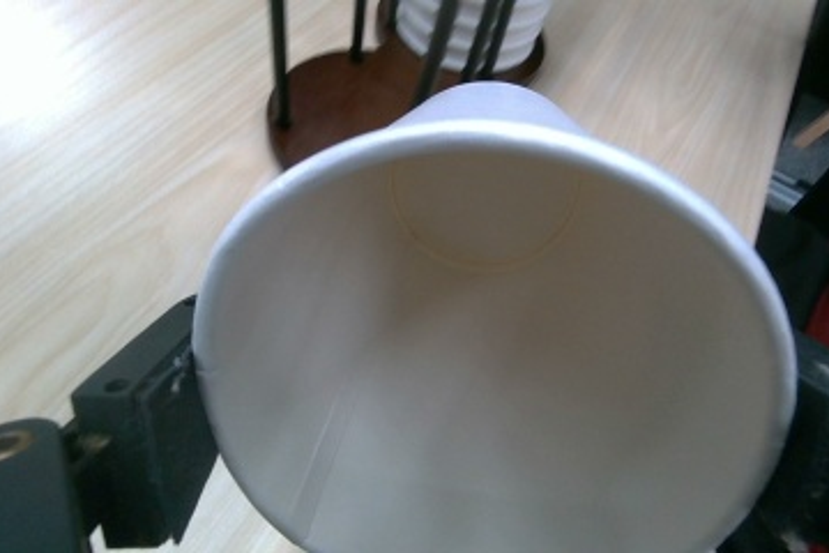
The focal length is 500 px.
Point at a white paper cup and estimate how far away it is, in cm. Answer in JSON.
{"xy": [491, 346], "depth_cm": 12.1}
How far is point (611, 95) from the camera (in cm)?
31.9
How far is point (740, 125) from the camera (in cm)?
32.9
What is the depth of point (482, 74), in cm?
28.0
